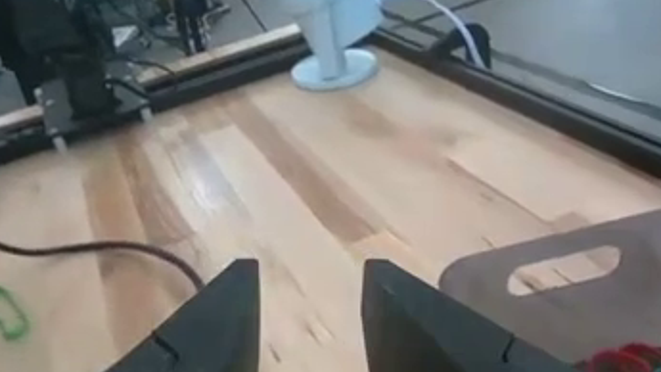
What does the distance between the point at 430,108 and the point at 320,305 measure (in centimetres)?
29.6

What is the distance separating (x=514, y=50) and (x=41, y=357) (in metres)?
2.89

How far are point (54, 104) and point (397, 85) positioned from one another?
1.387 ft

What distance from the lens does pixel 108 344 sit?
1.340ft

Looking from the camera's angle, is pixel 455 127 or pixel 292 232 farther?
pixel 455 127

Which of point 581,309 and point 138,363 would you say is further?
point 581,309

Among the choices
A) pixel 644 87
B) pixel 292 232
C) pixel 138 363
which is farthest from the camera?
pixel 644 87

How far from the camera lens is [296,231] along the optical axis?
0.49m

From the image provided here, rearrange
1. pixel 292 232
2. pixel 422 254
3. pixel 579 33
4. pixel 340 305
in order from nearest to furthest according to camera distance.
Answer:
pixel 340 305
pixel 422 254
pixel 292 232
pixel 579 33

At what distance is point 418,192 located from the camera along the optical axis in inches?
20.26

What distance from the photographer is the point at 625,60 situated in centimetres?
274.9

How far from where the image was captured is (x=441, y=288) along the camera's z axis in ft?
0.98

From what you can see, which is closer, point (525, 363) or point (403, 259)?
point (525, 363)

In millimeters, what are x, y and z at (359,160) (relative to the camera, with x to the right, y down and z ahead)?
(24, -24, 575)

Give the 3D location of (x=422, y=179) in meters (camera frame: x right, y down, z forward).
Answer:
(0.074, -0.006, 0.531)

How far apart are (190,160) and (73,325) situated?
237 millimetres

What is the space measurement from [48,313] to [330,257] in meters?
0.21

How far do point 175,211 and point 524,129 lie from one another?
12.56 inches

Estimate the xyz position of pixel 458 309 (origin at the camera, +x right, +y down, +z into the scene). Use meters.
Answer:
(0.017, 0.017, 0.087)

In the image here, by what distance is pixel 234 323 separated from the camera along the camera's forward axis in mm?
78

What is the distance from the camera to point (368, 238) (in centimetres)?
47.0

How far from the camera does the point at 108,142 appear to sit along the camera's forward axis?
69.0 cm

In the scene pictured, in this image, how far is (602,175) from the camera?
1.640ft
